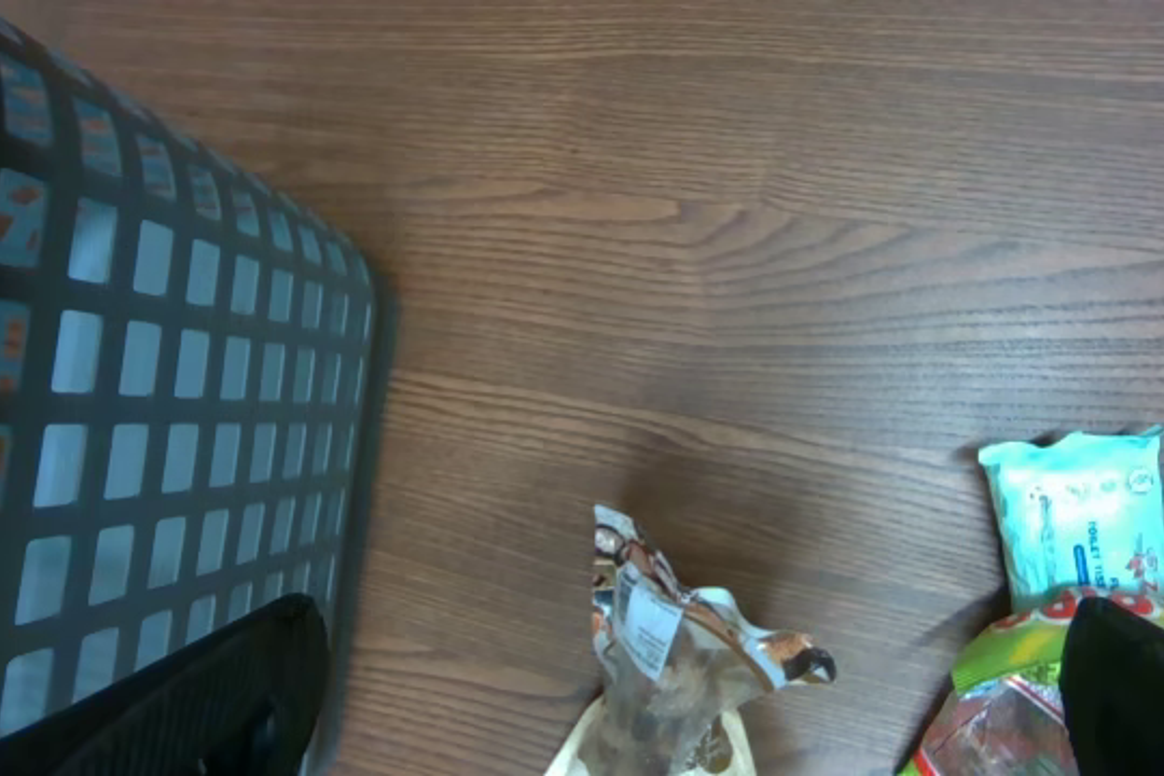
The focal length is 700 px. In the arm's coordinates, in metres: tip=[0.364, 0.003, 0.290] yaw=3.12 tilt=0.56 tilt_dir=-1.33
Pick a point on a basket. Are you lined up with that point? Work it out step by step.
Basket: pixel (141, 389)
Where the gripper would land: (769, 498)
Error right in the picture ~ -0.209 m
Error up in the picture ~ 0.045 m
Picture right, in the arm's axes = (cos(yaw), sin(yaw)) = (cos(3.12), sin(3.12)) = (-1.000, 0.022)
Picture up, in the arm's axes = (-sin(yaw), cos(yaw)) = (-0.022, -1.000)
Move = error right * picture right + error up * picture up = -0.209 * (-1.000, 0.022) + 0.045 * (-0.022, -1.000) = (0.208, -0.050) m
Goal = tip + move = (0.364, 0.003) + (0.208, -0.050) = (0.572, -0.047) m
Length of the move = sqrt(0.208**2 + (-0.050)**2) = 0.214 m
Lined up (within 0.02 m)? 0.214 >= 0.02, so no
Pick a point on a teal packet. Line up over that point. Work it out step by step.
Teal packet: pixel (1078, 507)
Where the gripper would land: (769, 498)
Error right in the picture ~ 0.145 m
Error up in the picture ~ 0.000 m
Picture right, in the arm's axes = (cos(yaw), sin(yaw)) = (cos(3.12), sin(3.12)) = (-1.000, 0.022)
Picture up, in the arm's axes = (-sin(yaw), cos(yaw)) = (-0.022, -1.000)
Move = error right * picture right + error up * picture up = 0.145 * (-1.000, 0.022) + 0.000 * (-0.022, -1.000) = (-0.145, 0.003) m
Goal = tip + move = (0.364, 0.003) + (-0.145, 0.003) = (0.219, 0.006) m
Length of the move = sqrt((-0.145)**2 + 0.003**2) = 0.145 m
Already lined up (within 0.02 m)? 0.145 >= 0.02, so no
